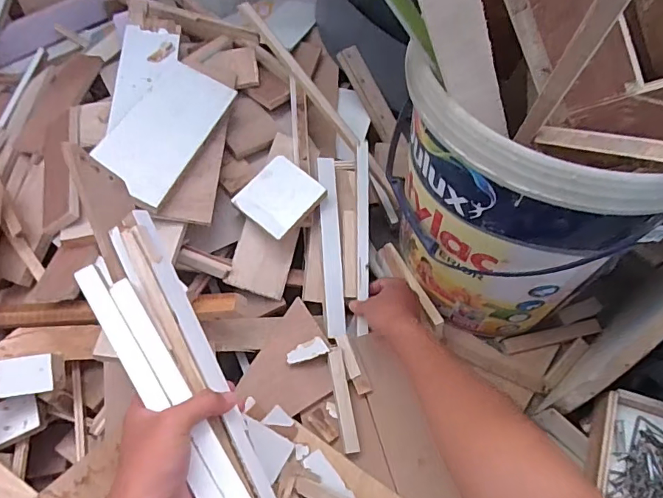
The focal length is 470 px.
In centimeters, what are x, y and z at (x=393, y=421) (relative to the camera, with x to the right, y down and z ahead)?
(7.8, 21.6, 58.8)

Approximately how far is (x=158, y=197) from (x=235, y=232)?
0.123m

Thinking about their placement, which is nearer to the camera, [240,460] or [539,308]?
[240,460]

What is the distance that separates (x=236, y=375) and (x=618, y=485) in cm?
45.0

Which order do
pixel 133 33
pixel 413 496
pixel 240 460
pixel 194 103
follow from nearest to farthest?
1. pixel 240 460
2. pixel 413 496
3. pixel 194 103
4. pixel 133 33

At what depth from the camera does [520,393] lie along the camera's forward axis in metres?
0.625

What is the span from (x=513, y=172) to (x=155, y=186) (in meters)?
0.414

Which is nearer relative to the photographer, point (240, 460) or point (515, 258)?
point (240, 460)

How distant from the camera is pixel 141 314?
38.0 centimetres

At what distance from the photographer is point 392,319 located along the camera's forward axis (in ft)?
1.732

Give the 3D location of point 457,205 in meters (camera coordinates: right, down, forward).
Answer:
(0.125, -0.044, 0.466)

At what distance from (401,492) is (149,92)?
23.88 inches

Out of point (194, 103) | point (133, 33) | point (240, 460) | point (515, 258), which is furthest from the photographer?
point (133, 33)

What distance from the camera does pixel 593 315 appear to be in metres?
0.672

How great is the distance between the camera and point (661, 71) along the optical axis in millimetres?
399

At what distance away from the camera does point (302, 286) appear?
65.9 cm

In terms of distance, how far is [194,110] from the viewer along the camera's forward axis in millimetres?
629

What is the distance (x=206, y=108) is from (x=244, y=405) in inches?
15.34

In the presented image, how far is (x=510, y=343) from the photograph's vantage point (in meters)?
0.656

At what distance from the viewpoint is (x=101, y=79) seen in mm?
767

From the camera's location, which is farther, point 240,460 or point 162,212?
point 162,212

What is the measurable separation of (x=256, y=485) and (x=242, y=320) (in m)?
0.271

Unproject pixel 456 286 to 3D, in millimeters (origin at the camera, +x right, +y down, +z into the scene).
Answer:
(156, 46, 585)
